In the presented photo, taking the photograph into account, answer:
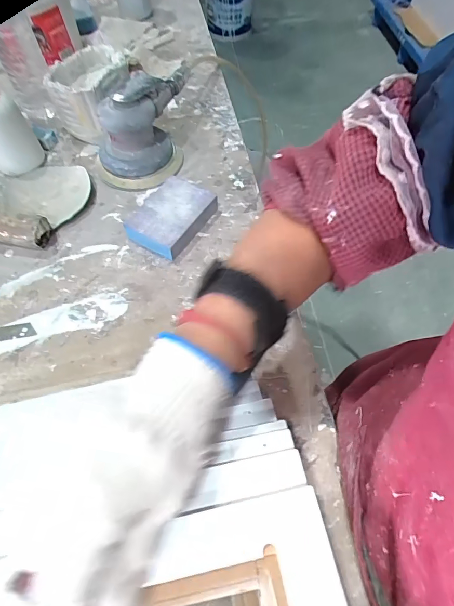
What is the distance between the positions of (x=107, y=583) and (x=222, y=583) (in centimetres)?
6.0

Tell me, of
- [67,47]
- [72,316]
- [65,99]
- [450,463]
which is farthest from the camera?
[67,47]

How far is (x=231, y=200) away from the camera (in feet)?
1.655

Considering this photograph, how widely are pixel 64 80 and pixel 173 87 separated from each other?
15.8cm

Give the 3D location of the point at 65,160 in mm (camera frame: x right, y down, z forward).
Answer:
(-233, -205, 558)

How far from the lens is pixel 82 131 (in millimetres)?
552

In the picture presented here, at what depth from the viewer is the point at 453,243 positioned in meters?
0.202

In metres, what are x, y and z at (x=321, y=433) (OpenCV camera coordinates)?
(0.086, 0.119, 0.352)

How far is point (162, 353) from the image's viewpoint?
22.7 cm

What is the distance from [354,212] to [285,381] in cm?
20.6

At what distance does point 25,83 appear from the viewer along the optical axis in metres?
0.555

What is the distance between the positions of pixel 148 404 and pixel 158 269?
0.868ft

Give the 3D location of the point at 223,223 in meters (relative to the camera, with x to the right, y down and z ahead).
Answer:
(-0.004, -0.099, 0.484)

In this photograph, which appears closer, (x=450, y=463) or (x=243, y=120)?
(x=450, y=463)

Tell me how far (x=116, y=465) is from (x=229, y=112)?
564mm

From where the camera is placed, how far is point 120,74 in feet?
1.734

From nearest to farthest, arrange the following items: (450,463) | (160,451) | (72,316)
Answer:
(450,463), (160,451), (72,316)

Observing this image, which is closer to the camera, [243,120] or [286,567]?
[286,567]

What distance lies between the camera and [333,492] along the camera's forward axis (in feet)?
1.072

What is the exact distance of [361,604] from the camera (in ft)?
0.954

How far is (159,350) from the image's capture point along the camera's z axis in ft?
0.756

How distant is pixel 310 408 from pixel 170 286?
19.8 centimetres

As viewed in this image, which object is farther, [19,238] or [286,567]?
[19,238]
